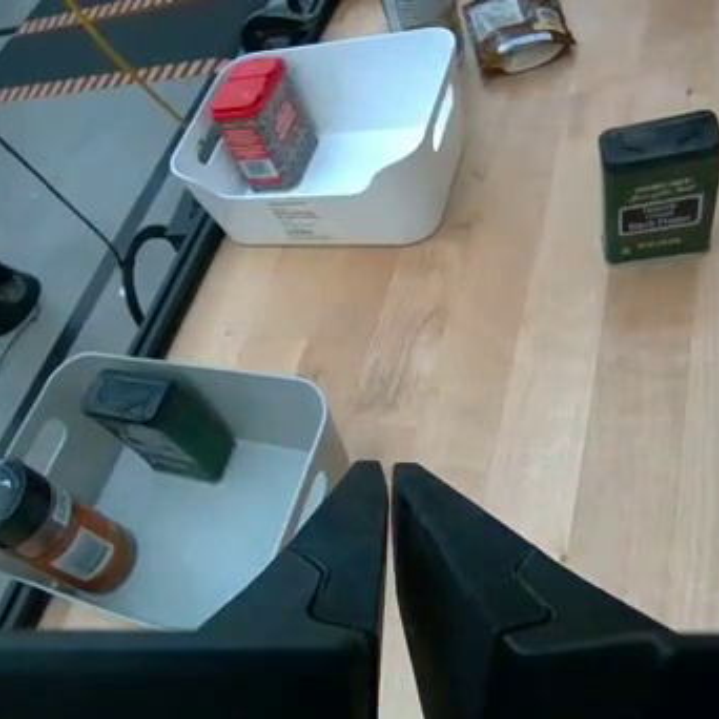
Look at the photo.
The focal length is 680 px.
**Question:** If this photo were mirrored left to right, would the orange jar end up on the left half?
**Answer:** No.

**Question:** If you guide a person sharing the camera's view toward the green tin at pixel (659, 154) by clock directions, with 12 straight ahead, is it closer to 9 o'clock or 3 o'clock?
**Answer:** 3 o'clock.

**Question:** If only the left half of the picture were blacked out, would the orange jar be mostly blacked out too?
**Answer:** Yes.

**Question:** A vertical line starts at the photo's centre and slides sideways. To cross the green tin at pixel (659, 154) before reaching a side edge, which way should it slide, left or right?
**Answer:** Right.

